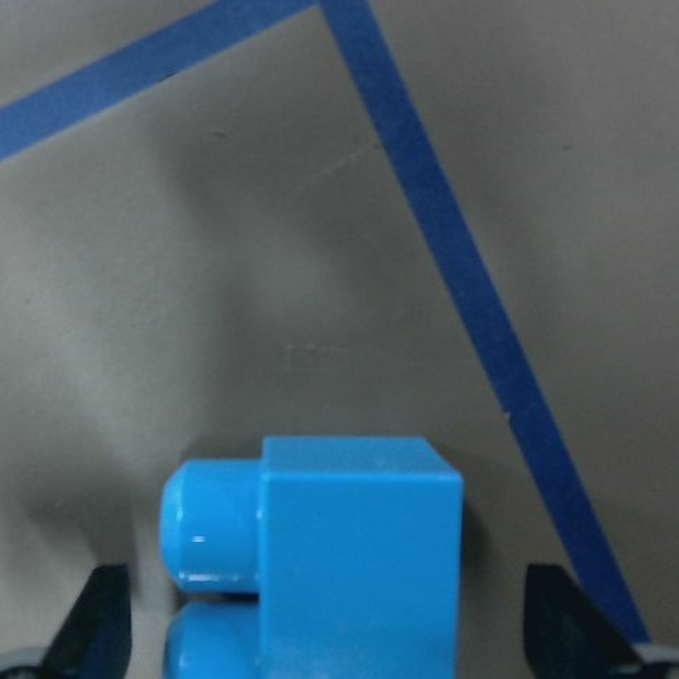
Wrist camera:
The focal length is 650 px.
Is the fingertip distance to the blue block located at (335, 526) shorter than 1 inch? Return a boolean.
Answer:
false
